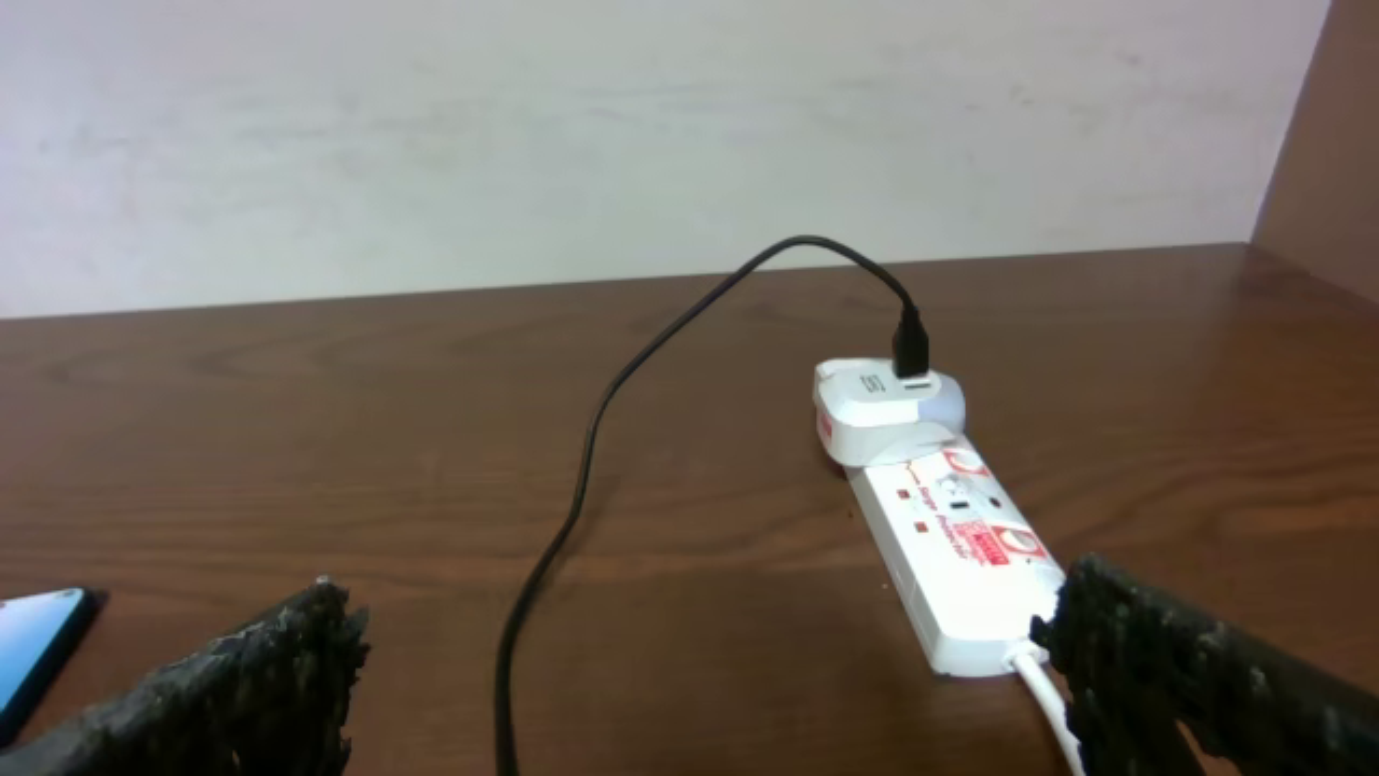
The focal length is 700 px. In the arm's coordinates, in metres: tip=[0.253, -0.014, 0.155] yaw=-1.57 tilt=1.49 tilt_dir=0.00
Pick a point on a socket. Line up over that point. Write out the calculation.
Socket: at (962, 548)
Going straight down, the gripper lands: below the picture
Offset right in the picture: about 0.111 m
Offset up in the picture: about 0.158 m
Picture right, in the arm's axes = (cos(yaw), sin(yaw)) = (cos(-1.57), sin(-1.57)) = (0.001, -1.000)
Picture up, in the arm's axes = (-sin(yaw), cos(yaw)) = (1.000, 0.001)
Move = offset right * picture right + offset up * picture up = 0.111 * (0.001, -1.000) + 0.158 * (1.000, 0.001) = (0.158, -0.111) m
Target = tip + move = (0.253, -0.014) + (0.158, -0.111) = (0.411, -0.125) m
Distance to move = sqrt(0.158^2 + (-0.111)^2) = 0.193 m
Lined up to begin with (within 0.02 m)? 0.193 >= 0.02, so no
